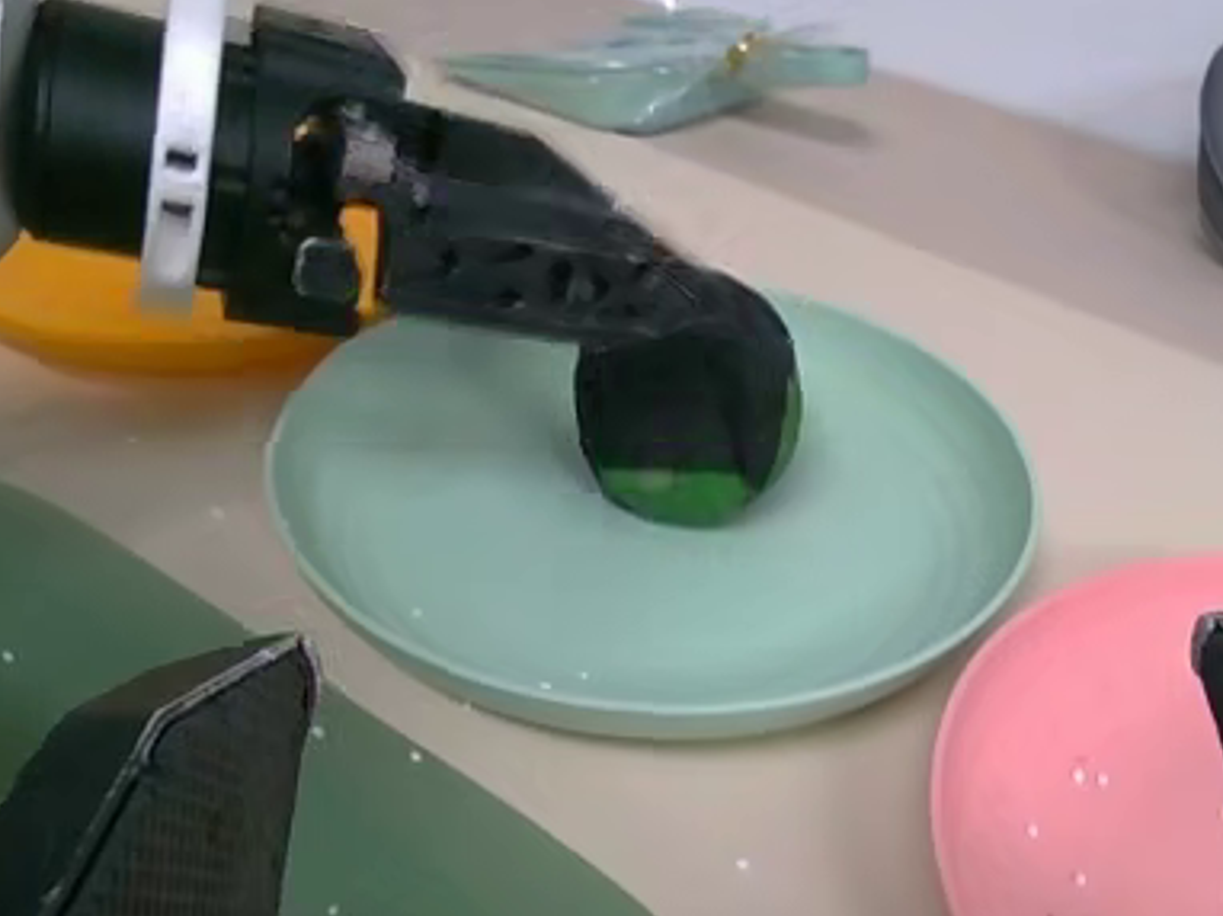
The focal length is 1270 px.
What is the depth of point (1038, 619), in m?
0.288
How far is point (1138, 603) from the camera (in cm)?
29.8
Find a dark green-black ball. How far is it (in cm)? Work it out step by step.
Position in the image: (686, 417)
Opposite edges: (588, 462), (799, 387)
Span in pixels = √((799 − 588)² + (462 − 387)²) = 224 px
Actual span ≈ 5.6 cm
Depth = focal length × actual span ÷ span in pixels = 1270 × 5.6 ÷ 224 = 31.8 cm
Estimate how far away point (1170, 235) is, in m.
0.504
